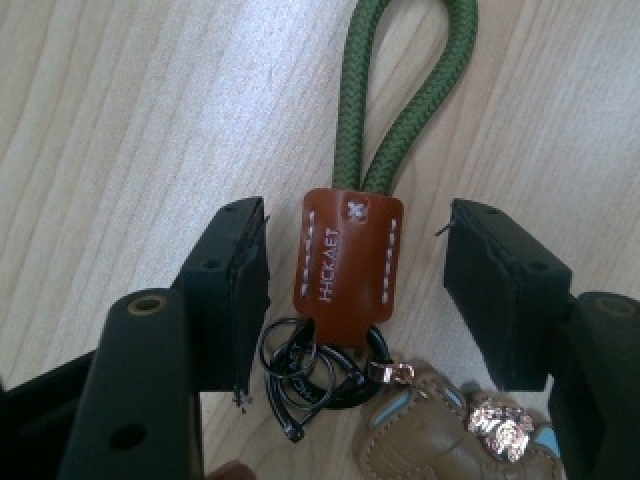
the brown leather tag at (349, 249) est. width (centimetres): 2.5
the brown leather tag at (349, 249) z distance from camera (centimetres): 11.1
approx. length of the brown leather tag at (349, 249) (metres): 0.040
